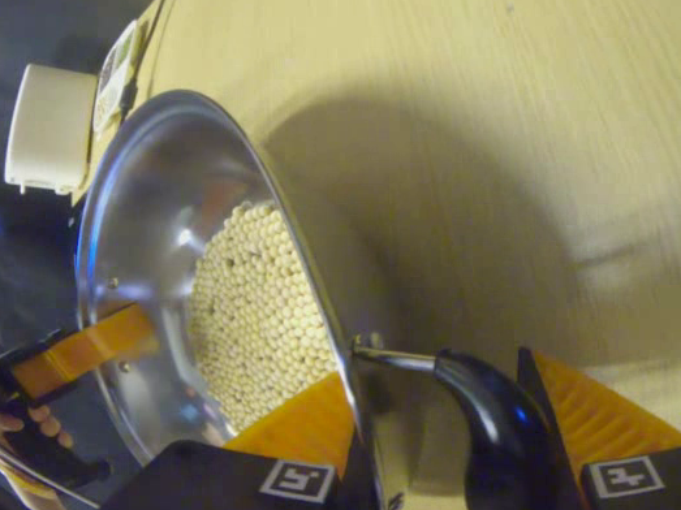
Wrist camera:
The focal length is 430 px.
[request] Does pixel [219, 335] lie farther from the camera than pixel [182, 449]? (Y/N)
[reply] Y
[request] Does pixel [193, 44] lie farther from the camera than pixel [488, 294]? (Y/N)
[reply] Y
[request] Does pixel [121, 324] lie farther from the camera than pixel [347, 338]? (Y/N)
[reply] Y
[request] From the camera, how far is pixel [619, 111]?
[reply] 13.2 cm or so.
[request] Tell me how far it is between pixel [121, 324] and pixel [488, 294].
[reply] Just about 26.2 cm.
